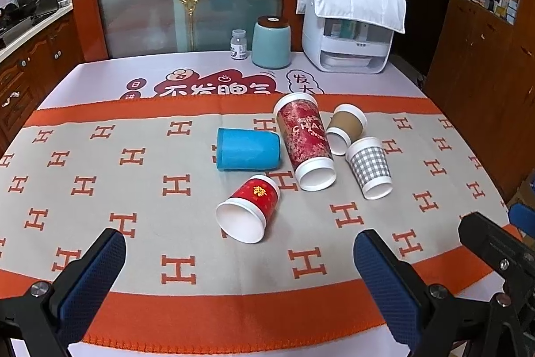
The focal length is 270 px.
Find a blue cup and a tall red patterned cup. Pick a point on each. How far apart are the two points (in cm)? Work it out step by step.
Blue cup: pixel (248, 149), depth ≈ 43.4 cm
Tall red patterned cup: pixel (306, 139), depth ≈ 42.6 cm
Gap in the image plane ≈ 9.5 cm
Depth gap = 43.4 - 42.6 = 0.8 cm
Straight-line distance = √(gap in the image plane² + depth gap²) = √(9.5² + 0.8²) = 9.5 cm
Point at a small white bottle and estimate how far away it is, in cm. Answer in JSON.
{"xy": [239, 44], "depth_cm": 76.7}
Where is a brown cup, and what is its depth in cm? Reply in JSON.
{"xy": [345, 128], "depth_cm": 47.2}
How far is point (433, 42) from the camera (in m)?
2.207
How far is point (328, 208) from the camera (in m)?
0.412
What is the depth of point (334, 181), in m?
0.453
